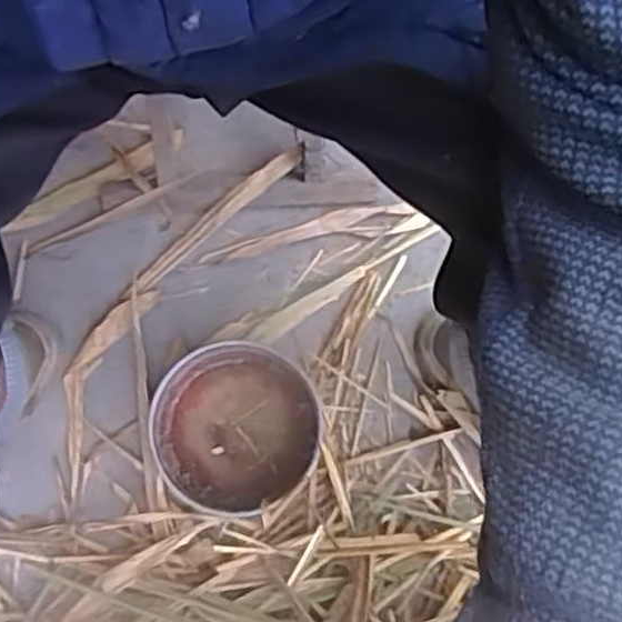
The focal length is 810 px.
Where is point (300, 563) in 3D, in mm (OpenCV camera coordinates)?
(-10, 235, 745)

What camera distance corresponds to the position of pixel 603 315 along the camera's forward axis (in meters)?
0.29

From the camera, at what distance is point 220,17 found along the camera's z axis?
0.30 metres

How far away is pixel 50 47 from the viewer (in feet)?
1.01

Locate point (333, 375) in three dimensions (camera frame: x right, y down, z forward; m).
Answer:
(0.023, 0.067, 0.834)

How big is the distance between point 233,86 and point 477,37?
131mm

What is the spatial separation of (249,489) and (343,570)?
0.386 feet

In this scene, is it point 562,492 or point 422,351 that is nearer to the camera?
point 562,492

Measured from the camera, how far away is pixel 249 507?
764mm

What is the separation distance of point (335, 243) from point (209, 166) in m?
0.16

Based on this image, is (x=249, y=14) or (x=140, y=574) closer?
(x=249, y=14)

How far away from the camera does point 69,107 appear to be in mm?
504

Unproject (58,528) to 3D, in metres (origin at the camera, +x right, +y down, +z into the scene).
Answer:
(-0.250, 0.215, 0.785)

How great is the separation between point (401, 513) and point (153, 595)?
0.25 metres

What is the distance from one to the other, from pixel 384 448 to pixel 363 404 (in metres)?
0.05

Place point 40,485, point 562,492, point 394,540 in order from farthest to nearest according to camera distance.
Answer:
point 40,485 → point 394,540 → point 562,492

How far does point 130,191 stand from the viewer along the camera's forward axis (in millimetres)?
862

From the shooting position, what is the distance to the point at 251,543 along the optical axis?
0.73 m

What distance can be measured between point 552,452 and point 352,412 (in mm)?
551

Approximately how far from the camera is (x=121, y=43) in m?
0.31

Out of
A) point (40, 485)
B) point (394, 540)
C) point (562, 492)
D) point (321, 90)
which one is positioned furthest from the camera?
point (40, 485)

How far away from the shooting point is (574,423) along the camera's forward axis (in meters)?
0.28

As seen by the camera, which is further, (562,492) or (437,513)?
(437,513)
